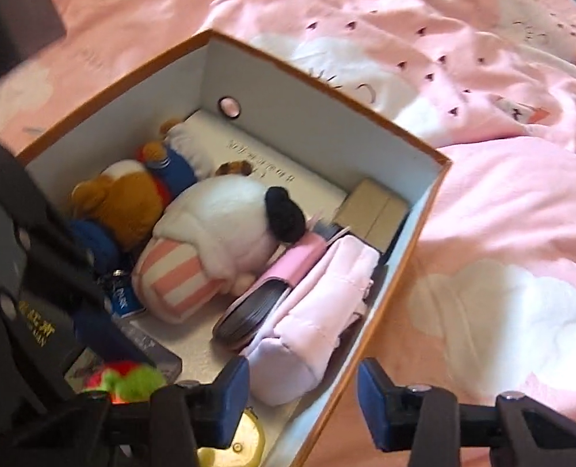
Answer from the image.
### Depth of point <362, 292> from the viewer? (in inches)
9.7 inches

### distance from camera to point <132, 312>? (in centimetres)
28.4 centimetres

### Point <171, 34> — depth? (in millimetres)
427 millimetres

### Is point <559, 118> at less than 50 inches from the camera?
yep

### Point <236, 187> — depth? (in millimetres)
275 millimetres

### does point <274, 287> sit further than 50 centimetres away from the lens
nope

